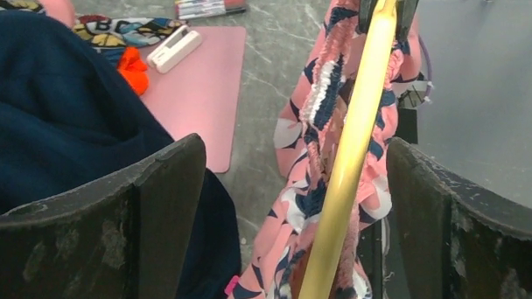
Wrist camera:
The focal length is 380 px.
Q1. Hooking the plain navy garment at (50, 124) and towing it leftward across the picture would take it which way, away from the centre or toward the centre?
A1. away from the centre

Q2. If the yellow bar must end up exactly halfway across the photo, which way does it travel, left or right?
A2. left

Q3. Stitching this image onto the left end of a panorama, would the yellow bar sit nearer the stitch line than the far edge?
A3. yes

